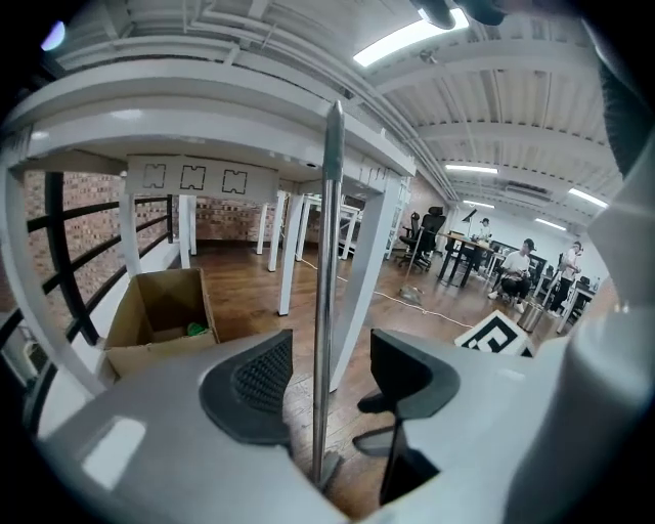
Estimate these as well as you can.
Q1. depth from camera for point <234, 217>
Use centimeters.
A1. 165.7 centimeters

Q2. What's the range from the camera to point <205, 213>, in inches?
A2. 56.6 inches

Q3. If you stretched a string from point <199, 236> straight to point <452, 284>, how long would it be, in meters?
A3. 3.672 meters

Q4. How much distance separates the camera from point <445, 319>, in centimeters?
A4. 112.0 centimeters

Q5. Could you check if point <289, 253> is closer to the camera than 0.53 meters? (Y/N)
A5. N

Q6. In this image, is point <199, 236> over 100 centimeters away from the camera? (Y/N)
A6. Y

